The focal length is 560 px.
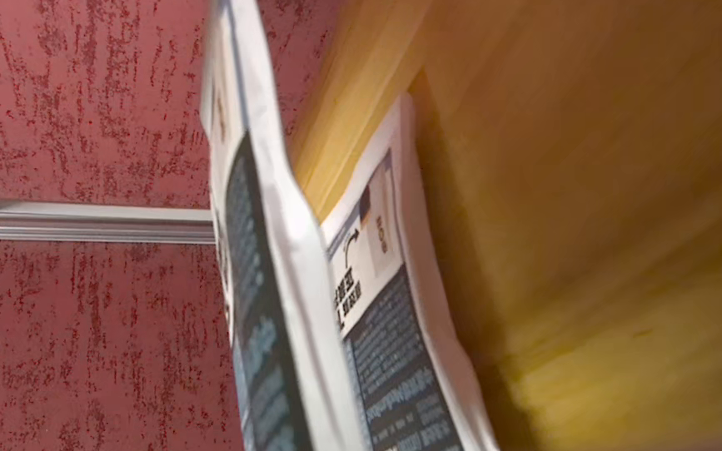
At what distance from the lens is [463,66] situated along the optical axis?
16.7 cm

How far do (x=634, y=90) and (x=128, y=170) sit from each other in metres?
0.68

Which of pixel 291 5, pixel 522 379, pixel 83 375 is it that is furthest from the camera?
pixel 83 375

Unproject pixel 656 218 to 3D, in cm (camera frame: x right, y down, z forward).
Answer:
(5.3, -0.1, 11.2)

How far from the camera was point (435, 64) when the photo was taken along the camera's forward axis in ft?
0.59

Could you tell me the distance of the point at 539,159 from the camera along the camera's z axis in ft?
0.46

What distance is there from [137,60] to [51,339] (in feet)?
1.25

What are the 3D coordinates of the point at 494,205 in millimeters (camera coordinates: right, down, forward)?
(33, -5, 154)

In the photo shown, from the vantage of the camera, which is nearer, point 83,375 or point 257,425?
point 257,425

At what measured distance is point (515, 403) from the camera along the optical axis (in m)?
0.14

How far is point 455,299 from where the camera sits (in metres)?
0.17

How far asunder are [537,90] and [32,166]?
0.67 metres

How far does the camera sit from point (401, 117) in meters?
0.19

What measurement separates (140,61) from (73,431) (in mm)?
438

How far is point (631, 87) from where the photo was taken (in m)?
0.12

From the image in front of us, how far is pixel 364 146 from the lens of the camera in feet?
0.74

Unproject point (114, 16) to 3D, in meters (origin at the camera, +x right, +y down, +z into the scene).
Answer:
(-0.225, -0.177, 0.482)

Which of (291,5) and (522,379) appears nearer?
(522,379)

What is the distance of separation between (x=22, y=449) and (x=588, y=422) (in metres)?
0.71

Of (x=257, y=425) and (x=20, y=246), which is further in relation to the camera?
(x=20, y=246)

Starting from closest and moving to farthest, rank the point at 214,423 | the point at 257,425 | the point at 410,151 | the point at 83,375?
1. the point at 257,425
2. the point at 410,151
3. the point at 83,375
4. the point at 214,423

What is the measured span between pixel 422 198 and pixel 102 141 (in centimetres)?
56.9

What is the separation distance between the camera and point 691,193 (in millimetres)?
106
